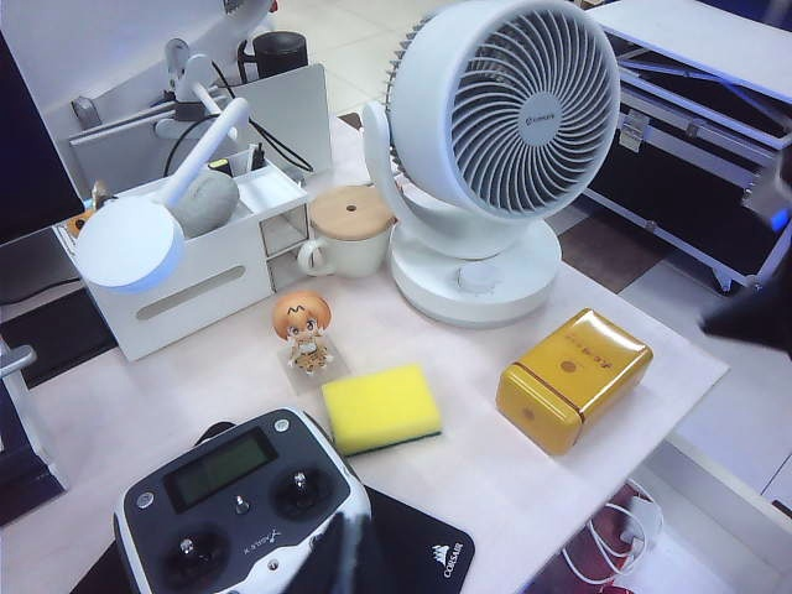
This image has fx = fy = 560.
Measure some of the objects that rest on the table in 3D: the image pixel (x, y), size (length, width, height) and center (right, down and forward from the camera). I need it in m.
yellow tin box: [561, 385]; [0.133, 0.085, 0.062]; [0.174, 0.088, 0.551] m
anime figurine: [301, 318]; [0.051, 0.038, 0.097]; [-0.092, 0.044, 0.568] m

